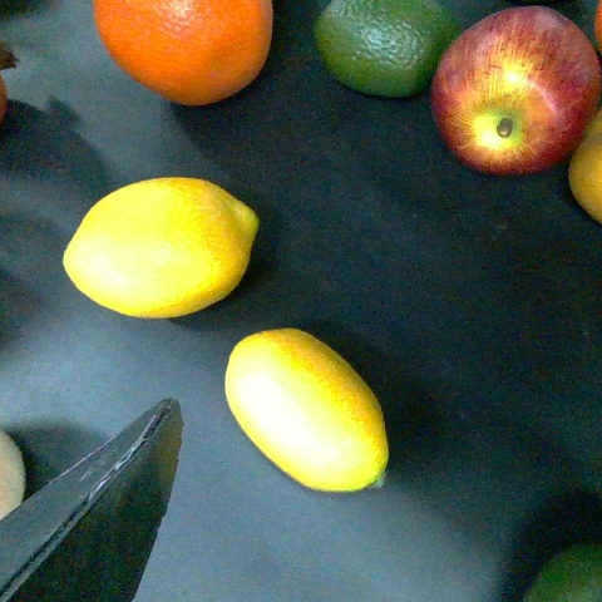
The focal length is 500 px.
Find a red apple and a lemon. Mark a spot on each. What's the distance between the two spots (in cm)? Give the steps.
Red apple: pixel (517, 82), depth ~ 22.8 cm
Lemon: pixel (159, 250), depth ~ 21.5 cm
Offset in the image plane ~ 17.7 cm
Depth offset = 22.8 - 21.5 = 1.3 cm
Straight-line distance = sqrt(offset in the image plane**2 + depth offset**2) = sqrt(17.7**2 + 1.3**2) = 17.7 cm
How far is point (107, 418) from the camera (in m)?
0.248
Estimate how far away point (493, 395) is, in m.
0.248
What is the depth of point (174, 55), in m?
0.247
